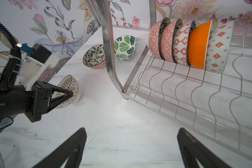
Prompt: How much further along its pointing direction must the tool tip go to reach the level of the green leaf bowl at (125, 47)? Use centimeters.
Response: Estimated 39.2 cm.

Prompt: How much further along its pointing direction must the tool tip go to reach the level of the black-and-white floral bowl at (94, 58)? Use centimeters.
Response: Estimated 37.2 cm.

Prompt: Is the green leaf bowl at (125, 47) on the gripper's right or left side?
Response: Looks like left.

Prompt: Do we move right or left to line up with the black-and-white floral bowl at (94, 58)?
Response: Left!

